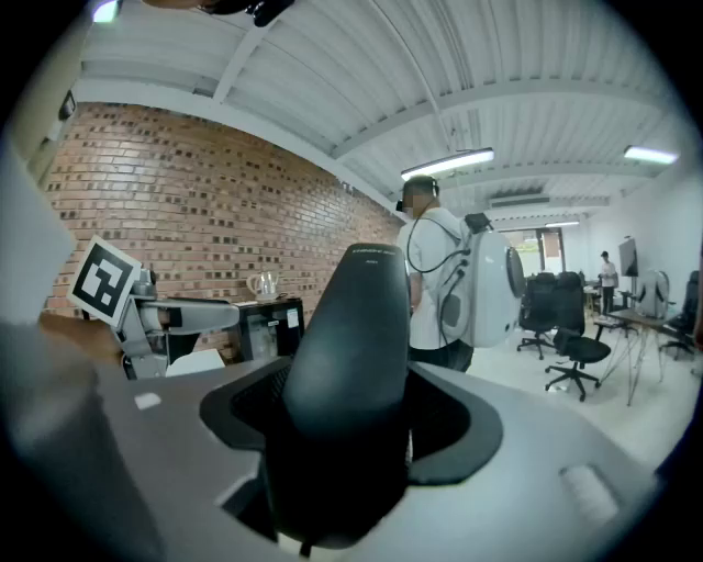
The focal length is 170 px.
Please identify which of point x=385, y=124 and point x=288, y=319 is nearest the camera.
point x=288, y=319
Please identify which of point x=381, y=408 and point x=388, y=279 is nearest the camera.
point x=381, y=408
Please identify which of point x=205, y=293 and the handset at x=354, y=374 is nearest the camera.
the handset at x=354, y=374
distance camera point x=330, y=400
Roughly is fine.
7 centimeters
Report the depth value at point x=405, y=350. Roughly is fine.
9 centimeters
